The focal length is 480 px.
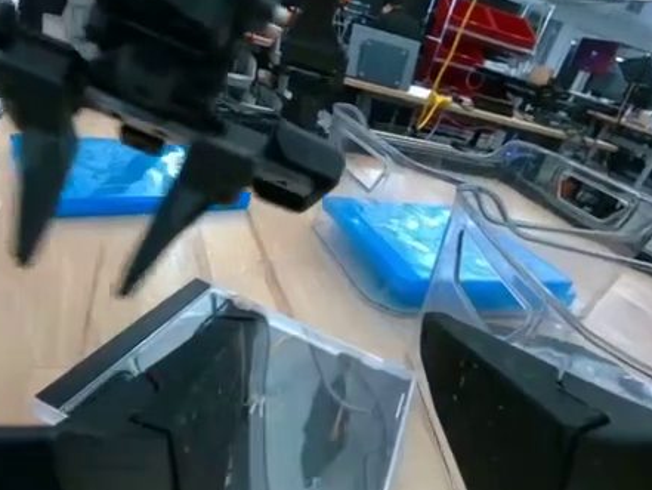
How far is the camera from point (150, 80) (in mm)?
192

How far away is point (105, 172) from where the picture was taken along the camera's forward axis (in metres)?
0.38

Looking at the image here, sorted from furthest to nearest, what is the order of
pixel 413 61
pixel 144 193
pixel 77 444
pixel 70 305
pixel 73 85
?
pixel 413 61 → pixel 144 193 → pixel 70 305 → pixel 73 85 → pixel 77 444

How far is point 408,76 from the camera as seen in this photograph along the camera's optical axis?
2.34 m

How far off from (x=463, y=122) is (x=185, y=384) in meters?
2.67

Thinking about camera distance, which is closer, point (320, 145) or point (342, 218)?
point (320, 145)

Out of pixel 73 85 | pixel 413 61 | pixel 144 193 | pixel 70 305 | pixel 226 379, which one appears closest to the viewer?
pixel 226 379

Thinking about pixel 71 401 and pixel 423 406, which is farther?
pixel 423 406

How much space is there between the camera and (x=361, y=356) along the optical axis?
0.916 feet

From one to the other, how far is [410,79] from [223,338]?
2.44 meters

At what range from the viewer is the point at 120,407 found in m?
0.06

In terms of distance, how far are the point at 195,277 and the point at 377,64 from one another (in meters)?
2.18

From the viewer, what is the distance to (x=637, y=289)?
0.54m

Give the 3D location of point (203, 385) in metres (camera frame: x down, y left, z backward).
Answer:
(0.021, 0.018, -0.070)

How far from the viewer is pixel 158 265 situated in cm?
30.8

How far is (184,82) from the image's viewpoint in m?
0.19

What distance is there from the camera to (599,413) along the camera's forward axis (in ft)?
0.21

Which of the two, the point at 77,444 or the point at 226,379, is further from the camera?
the point at 226,379

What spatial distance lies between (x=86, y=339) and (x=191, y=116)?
0.406 feet

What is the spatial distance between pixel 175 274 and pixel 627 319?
40.9 cm

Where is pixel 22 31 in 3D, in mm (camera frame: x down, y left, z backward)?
(-84, 120, -179)

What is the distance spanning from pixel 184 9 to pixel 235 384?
13.5 cm

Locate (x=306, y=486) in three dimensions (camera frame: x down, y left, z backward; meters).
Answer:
(0.100, 0.008, -0.196)
